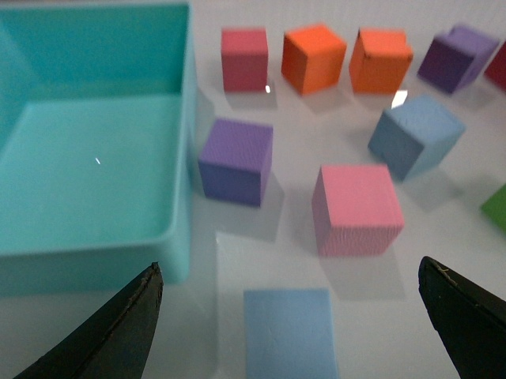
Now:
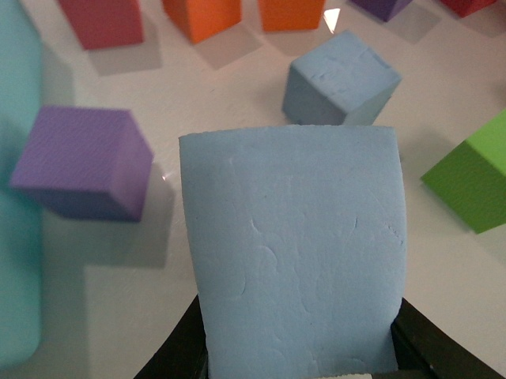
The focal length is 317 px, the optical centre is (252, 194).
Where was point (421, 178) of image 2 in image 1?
[481, 208]
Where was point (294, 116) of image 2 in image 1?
[378, 151]
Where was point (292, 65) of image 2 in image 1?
[384, 113]
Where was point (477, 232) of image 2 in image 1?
out of view
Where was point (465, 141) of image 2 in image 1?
out of view
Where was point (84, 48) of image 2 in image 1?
[224, 91]
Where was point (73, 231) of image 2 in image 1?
[211, 208]
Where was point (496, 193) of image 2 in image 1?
out of view
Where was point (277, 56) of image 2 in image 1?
[364, 110]
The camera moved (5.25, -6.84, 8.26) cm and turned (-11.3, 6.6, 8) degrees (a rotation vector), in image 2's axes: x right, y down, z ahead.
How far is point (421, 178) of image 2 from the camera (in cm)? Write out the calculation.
Match in image 1: (481, 208)
Lens distortion: small
Corrected for the turn = (481, 208) rotated by (11.3, -6.6, -8) degrees = (429, 118)
Shift in y = 118 - 178 = -60 px
Pixels from centre = 118 - 194 = -76 px
Depth = (focal length * move down - pixels from centre * move ahead) / shift = (317 * (-6.84) - (-76) * 8.26) / (-60) = (-2168.28 - (-627.76)) / (-60) = -1540.52 / (-60) = 25.7 cm
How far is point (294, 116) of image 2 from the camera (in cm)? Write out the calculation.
Match in image 1: (378, 151)
Lens distortion: small
Corrected for the turn = (378, 151) rotated by (11.3, -6.6, -8) degrees = (331, 73)
Shift in y = 73 - 116 = -43 px
Pixels from centre = 73 - 194 = -121 px
Depth = (focal length * move down - pixels from centre * move ahead) / shift = (317 * (-6.84) - (-121) * 8.26) / (-43) = (-2168.28 - (-999.46)) / (-43) = -1168.82 / (-43) = 27.2 cm
